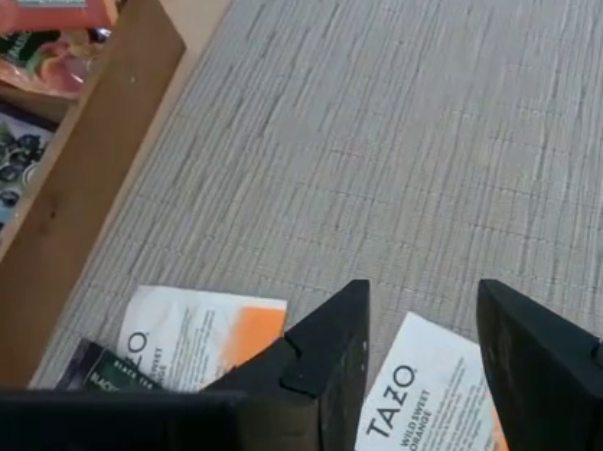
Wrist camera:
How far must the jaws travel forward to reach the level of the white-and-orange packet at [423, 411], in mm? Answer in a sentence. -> The forward distance from the fingertips along the gripper's pointing direction to the white-and-orange packet at [423, 411] is 75 mm.
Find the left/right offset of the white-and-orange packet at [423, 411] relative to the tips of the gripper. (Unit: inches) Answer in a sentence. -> Taken left-right from the claw, the white-and-orange packet at [423, 411] is located 0.6 in to the right.
